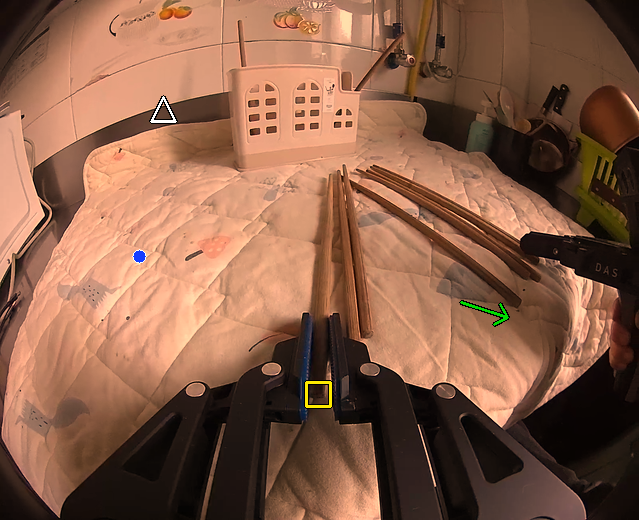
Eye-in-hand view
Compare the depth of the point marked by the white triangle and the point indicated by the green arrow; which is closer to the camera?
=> The point indicated by the green arrow is nearer the lens.
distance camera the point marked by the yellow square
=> Somewhere near 3.8 inches.
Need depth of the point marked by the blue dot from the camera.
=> Approximately 6.4 inches.
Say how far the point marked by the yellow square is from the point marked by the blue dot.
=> I get 6.9 inches.
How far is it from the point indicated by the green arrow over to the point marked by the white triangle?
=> About 21.5 inches, straight-line.
